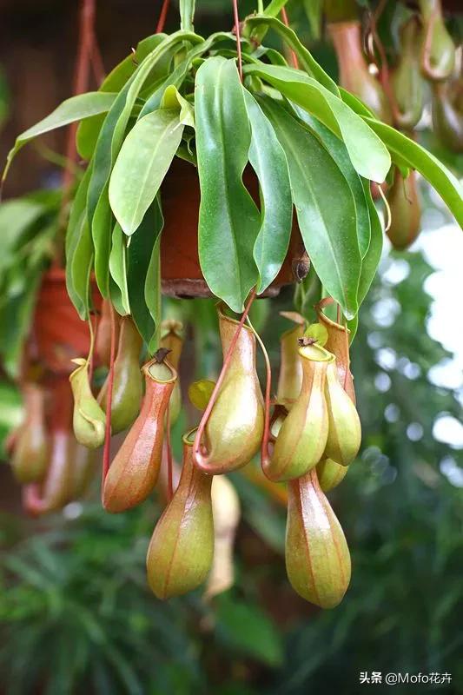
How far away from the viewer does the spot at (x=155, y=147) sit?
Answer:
1.074 metres.
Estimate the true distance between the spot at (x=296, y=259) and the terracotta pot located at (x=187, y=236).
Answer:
0.117 metres.
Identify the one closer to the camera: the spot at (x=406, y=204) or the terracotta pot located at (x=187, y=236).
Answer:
The terracotta pot located at (x=187, y=236).
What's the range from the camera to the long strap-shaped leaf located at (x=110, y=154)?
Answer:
1.124 metres.
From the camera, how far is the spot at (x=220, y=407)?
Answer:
1.021 metres.
